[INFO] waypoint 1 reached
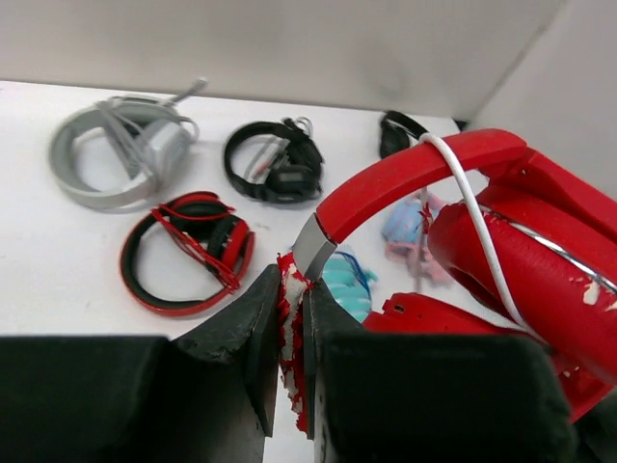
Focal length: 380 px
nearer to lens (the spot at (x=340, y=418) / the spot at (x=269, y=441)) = the spot at (x=340, y=418)
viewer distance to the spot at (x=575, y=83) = 72.1 centimetres
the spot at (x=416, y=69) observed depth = 80.9 centimetres
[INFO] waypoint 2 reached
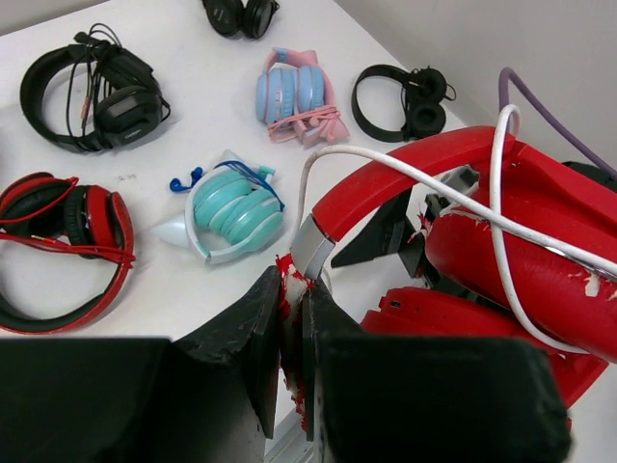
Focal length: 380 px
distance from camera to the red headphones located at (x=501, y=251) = 12.1 centimetres
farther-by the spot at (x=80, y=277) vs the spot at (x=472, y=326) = 33.3 centimetres
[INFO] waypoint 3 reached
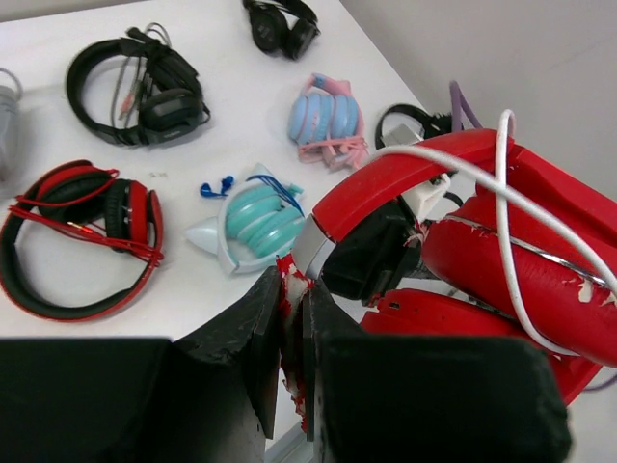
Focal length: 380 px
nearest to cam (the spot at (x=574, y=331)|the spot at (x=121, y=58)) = the spot at (x=574, y=331)
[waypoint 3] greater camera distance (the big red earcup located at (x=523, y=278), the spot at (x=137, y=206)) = the spot at (x=137, y=206)
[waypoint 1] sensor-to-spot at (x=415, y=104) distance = 90.2 centimetres
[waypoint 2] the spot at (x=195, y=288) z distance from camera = 49.3 centimetres
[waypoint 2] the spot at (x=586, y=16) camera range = 52.7 centimetres
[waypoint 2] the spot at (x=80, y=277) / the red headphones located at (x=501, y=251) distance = 48.9 centimetres
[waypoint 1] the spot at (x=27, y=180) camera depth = 56.0 centimetres
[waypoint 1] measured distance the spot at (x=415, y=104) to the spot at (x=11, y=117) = 80.3 centimetres
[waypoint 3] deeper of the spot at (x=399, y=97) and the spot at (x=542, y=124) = the spot at (x=399, y=97)
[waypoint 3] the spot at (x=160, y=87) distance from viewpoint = 52.6 centimetres
